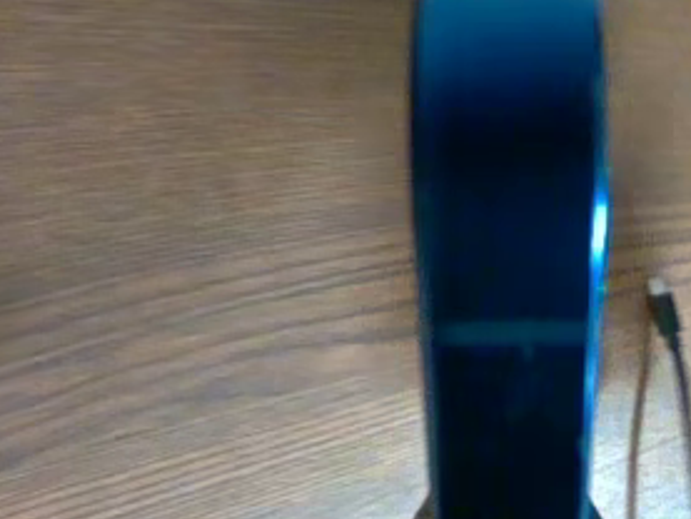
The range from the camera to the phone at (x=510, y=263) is 47 mm.
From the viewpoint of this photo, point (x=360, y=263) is 264 mm away.
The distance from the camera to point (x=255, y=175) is 248 mm.
